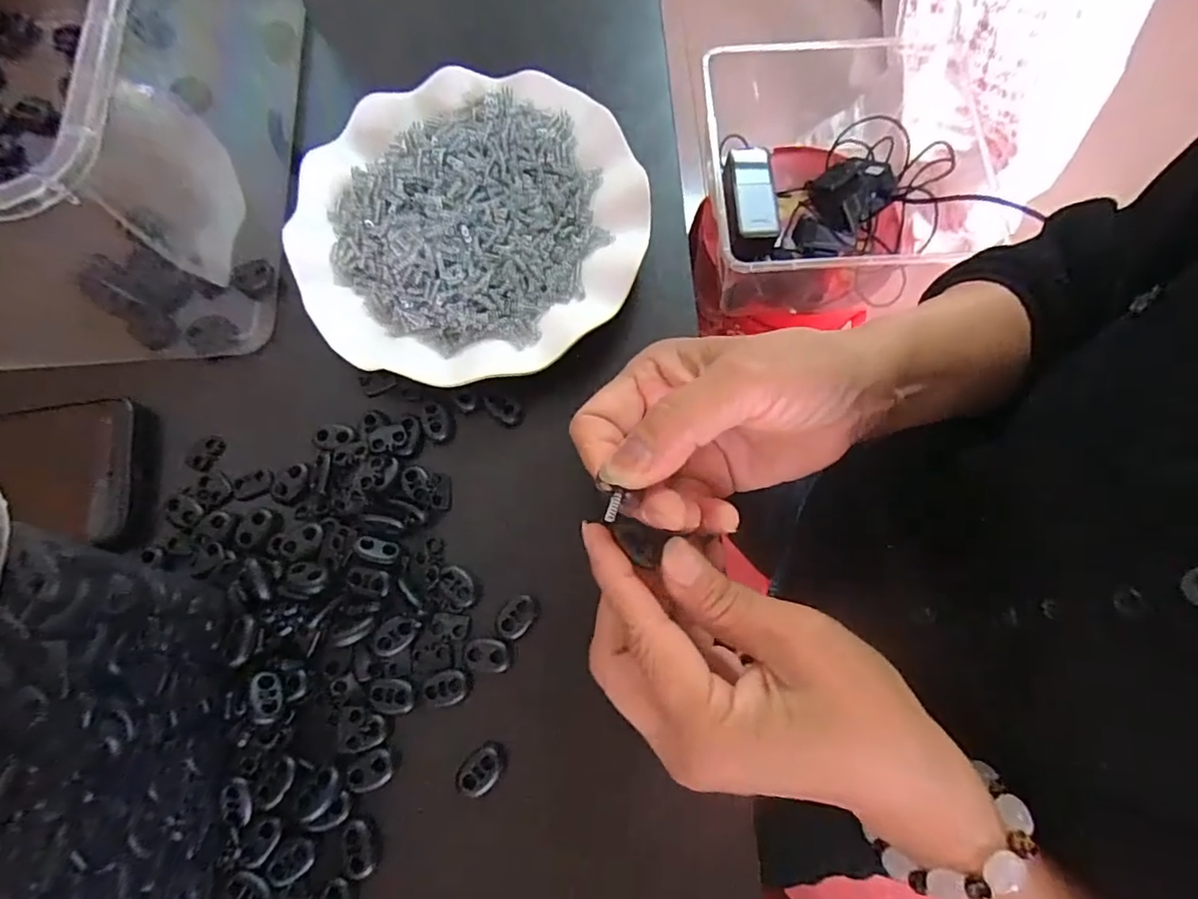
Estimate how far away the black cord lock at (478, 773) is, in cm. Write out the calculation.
Endpoints: (501, 744), (463, 795)
True size ≈ 2.7 cm
Size in pixels = √((501 − 463)² + (795 − 744)²) = 64 px
Focal length ≈ 590 px
Distance from the camera = focal length × true size / size in pixels = 590 × 2.7 / 64 = 24.9 cm
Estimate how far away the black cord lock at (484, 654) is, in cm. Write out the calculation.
Endpoints: (463, 657), (510, 657)
True size ≈ 2.1 cm
Size in pixels = 510 − 463 = 47 px
Distance from the camera = focal length × true size / size in pixels = 590 × 2.1 / 47 = 26.4 cm
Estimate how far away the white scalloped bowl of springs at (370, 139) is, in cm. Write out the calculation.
Endpoints: (283, 227), (651, 227)
True size ≈ 19.5 cm
Size in pixels = 651 − 283 = 368 px
Distance from the camera = focal length × true size / size in pixels = 590 × 19.5 / 368 = 31.3 cm
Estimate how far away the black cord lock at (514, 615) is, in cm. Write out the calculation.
Endpoints: (532, 597), (501, 639)
True size ≈ 2.4 cm
Size in pixels = √((532 − 501)² + (639 − 597)²) = 52 px
Distance from the camera = focal length × true size / size in pixels = 590 × 2.4 / 52 = 27.2 cm
